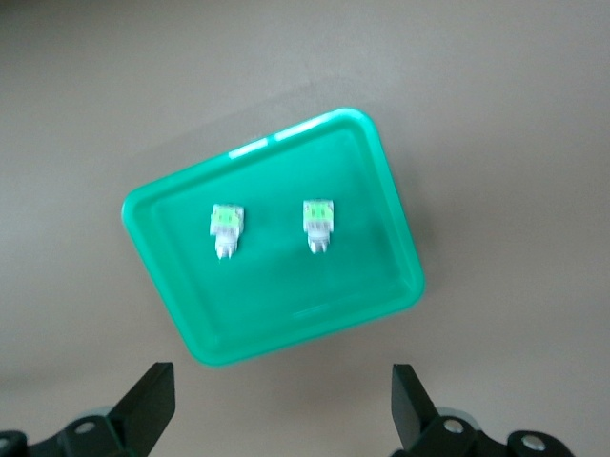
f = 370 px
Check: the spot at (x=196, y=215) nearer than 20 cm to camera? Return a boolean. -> false
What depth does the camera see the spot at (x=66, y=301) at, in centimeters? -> 53
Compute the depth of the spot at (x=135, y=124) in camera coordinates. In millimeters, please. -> 461
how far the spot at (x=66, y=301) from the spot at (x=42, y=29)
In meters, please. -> 0.36
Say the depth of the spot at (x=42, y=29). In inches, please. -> 17
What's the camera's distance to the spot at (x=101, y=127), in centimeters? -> 46
